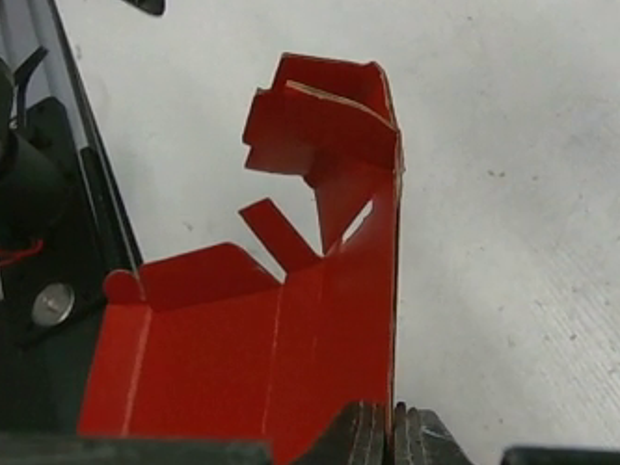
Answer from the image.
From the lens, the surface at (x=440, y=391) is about 0.373 m away.
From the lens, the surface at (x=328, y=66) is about 0.175 m away.
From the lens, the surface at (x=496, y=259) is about 0.393 m away.
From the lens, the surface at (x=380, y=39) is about 0.496 m away.
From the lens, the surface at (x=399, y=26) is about 0.496 m away.
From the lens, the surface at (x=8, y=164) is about 0.466 m away.
